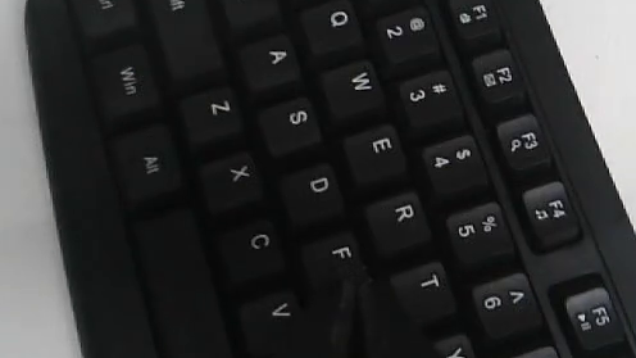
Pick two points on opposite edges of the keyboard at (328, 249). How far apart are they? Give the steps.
Real size ≈ 14.4 cm
Edge pixels: (74, 304), (613, 188)
Size in the image = √((613 - 74)² + (304 - 188)²) = 551 px
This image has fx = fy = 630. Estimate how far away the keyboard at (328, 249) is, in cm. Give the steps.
Distance from the camera = focal length × real size / size in the image = 630 × 14.4 / 551 = 16.5 cm
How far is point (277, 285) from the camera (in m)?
0.162
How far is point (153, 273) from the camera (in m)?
0.163
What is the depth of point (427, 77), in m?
0.170
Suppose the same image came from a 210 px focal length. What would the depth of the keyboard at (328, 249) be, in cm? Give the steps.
Distance from the camera = focal length × real size / size in the image = 210 × 14.4 / 551 = 5.5 cm
